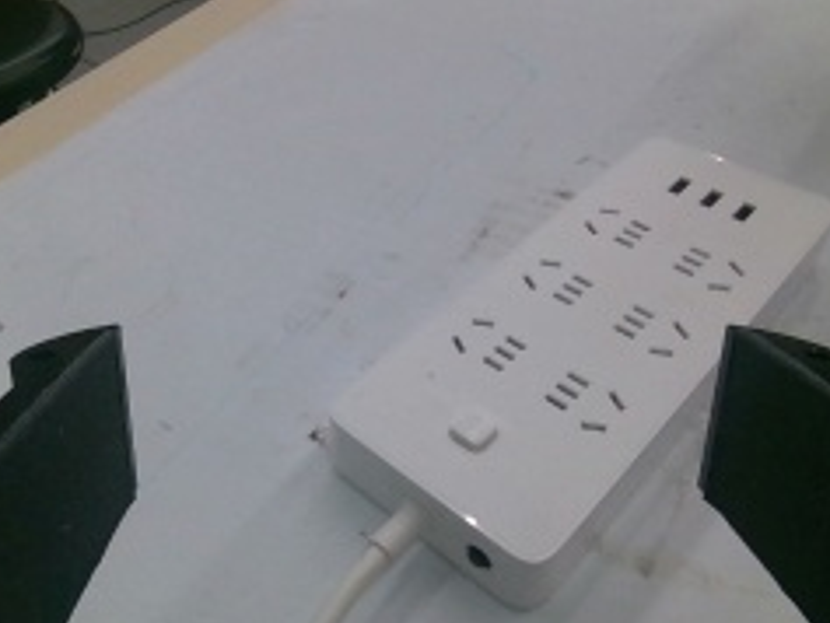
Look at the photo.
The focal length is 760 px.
Query: What's the grasp width for the power strip near column 495, row 425, in cm? Write numbers in words.
Result: eight centimetres
Query: What's the depth of the power strip near column 495, row 425 in this frame, in cm? Write numbers in words.
Result: twenty-four centimetres
